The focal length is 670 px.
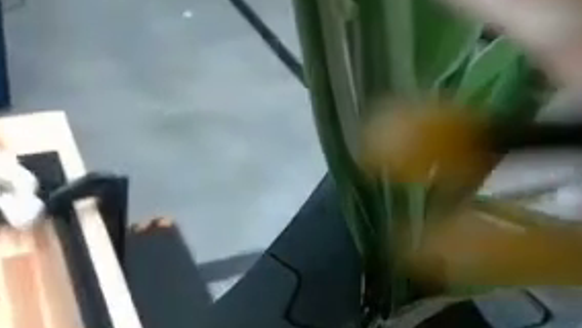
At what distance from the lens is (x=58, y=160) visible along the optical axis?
74.0cm

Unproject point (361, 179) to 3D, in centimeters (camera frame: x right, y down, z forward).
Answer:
(0.9, 0.2, 8.4)

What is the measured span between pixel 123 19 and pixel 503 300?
117.63 inches

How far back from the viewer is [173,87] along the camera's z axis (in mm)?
2481

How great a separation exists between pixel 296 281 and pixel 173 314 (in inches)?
24.89

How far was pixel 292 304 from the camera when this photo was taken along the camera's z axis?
0.218 feet

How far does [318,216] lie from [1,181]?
675 mm

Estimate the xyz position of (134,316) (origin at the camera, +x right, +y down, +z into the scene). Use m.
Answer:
(-0.131, 0.127, 0.589)

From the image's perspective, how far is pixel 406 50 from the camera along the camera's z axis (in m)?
0.073

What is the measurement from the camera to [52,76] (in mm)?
2440

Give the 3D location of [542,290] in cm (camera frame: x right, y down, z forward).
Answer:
(2.5, 1.2, 6.7)

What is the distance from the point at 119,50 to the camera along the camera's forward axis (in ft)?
8.742

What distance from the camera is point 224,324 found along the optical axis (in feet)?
0.207

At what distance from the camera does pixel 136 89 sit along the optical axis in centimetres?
243.9

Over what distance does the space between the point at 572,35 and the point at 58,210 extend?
2.196 ft

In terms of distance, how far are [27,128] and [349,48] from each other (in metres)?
0.786

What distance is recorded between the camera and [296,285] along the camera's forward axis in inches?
2.75
